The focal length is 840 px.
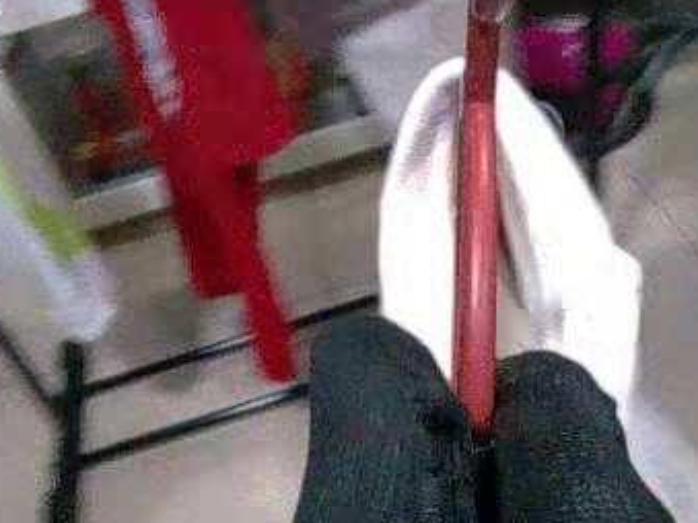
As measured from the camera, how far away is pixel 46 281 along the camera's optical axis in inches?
35.01

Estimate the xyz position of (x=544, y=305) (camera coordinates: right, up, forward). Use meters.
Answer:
(0.030, -0.007, 0.125)

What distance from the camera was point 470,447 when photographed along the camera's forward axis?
77 mm

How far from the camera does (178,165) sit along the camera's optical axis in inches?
38.10

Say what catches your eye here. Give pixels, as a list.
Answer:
- red plastic hanger [491, 124]

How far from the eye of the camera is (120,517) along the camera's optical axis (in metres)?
1.02

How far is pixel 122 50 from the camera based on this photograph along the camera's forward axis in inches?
35.77

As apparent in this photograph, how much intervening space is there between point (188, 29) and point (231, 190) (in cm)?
16.3

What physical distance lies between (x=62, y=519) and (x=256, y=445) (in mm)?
243

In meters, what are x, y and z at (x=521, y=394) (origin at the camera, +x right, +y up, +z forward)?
(0.018, -0.014, 0.084)

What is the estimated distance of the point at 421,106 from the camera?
0.13 meters

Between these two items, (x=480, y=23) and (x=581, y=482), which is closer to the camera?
(x=581, y=482)

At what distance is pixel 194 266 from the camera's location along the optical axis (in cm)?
107.9

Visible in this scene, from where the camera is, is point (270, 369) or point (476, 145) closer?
point (476, 145)

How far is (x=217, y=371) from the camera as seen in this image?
119.5cm

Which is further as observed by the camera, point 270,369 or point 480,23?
point 270,369

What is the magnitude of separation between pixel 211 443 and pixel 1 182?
0.43 metres
